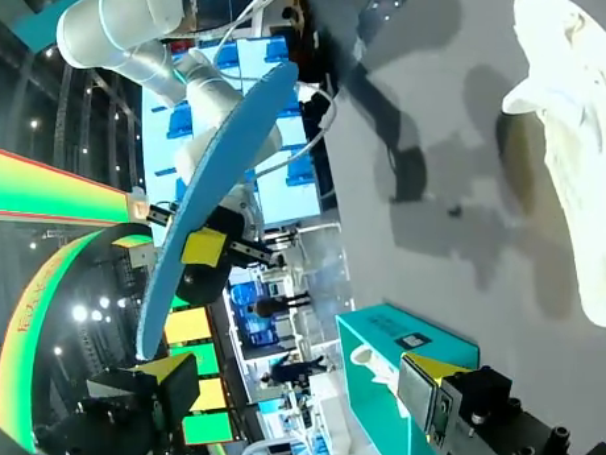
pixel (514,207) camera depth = 27.1 centimeters
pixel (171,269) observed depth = 16.7 centimeters
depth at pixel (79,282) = 415.0 centimeters
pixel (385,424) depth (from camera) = 55.4 centimeters
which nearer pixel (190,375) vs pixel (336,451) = pixel (190,375)
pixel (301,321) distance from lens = 671.3 centimeters
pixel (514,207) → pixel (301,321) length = 687.0 centimeters
